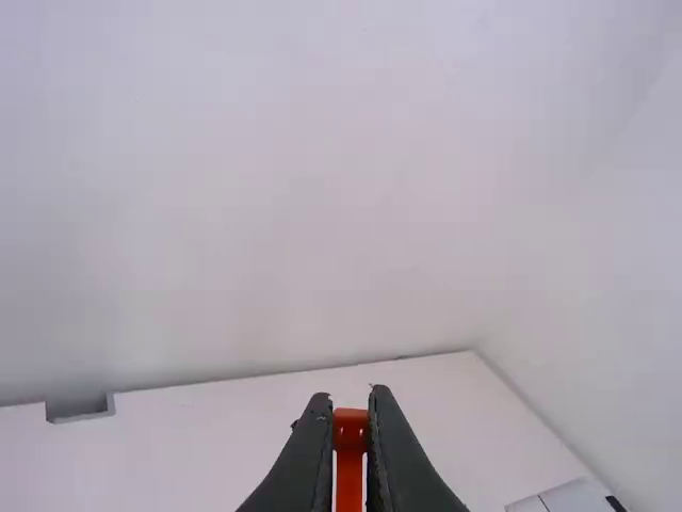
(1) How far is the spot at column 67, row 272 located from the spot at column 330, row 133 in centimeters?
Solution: 30.6
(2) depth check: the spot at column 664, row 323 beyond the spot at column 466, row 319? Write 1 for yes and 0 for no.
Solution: 0
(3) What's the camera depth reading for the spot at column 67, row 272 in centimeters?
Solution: 40.4
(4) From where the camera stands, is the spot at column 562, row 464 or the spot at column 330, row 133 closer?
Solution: spot at column 330, row 133
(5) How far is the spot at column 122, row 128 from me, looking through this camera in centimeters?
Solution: 36.0
